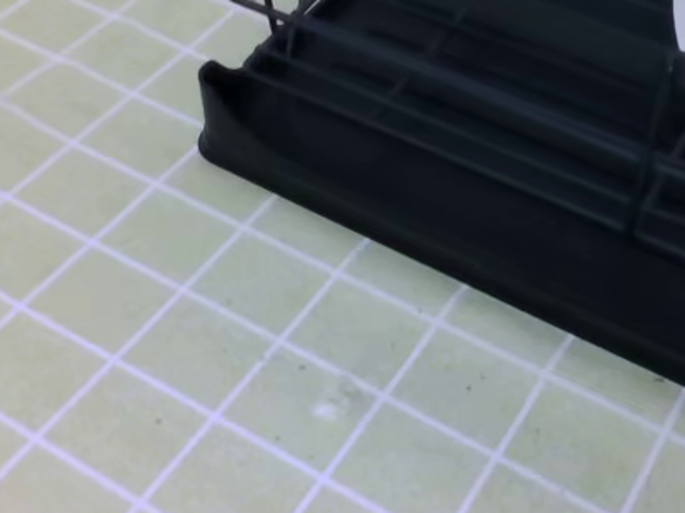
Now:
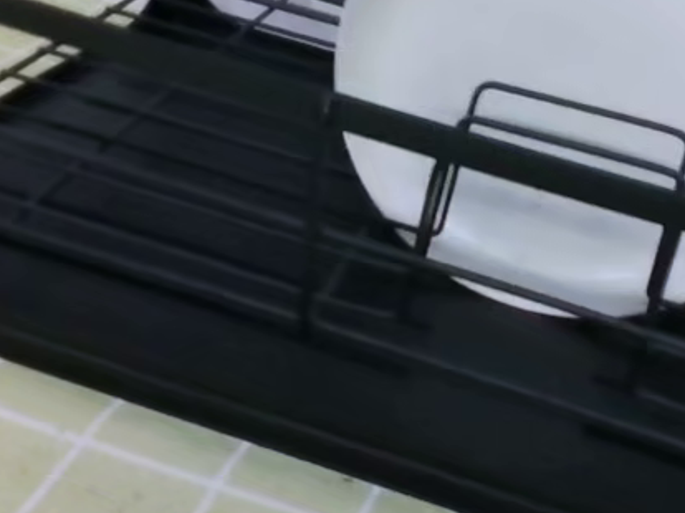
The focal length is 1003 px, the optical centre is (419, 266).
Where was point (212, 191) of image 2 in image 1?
[545, 78]
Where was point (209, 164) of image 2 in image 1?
[542, 47]
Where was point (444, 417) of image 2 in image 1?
out of view
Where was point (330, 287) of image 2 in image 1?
[653, 188]
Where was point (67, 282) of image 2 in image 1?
[421, 174]
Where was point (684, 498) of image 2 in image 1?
out of view
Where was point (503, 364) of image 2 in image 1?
out of view
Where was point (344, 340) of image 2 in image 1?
[665, 245]
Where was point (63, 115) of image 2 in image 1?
out of view
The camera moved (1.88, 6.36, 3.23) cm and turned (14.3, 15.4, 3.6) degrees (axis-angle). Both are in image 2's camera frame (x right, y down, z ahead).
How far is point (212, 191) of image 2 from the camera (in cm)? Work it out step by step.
Same point in image 1: (545, 78)
Lens distortion: small
With the camera's turn undone = (545, 78) rotated by (-14.3, -15.4, -3.6) degrees = (269, 333)
Disparity in y = 333 - 191 = 142 px
Pixels from centre = 333 - 266 = 67 px
Depth = (focal length · move down - pixels from centre · move ahead) / disparity = (1003 · 6.36 - 67 · 3.23) / 142 = (6379.08 - 216.41) / 142 = 6162.67 / 142 = 43.4 cm
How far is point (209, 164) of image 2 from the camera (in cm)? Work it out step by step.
Same point in image 1: (542, 47)
Lens distortion: small
With the camera's turn undone = (542, 47) rotated by (-14.3, -15.4, -3.6) degrees = (264, 303)
Disparity in y = 303 - 164 = 139 px
Pixels from centre = 303 - 266 = 37 px
Depth = (focal length · move down - pixels from centre · move ahead) / disparity = (1003 · 6.36 - 37 · 3.23) / 139 = (6379.08 - 119.51) / 139 = 6259.57 / 139 = 45.0 cm
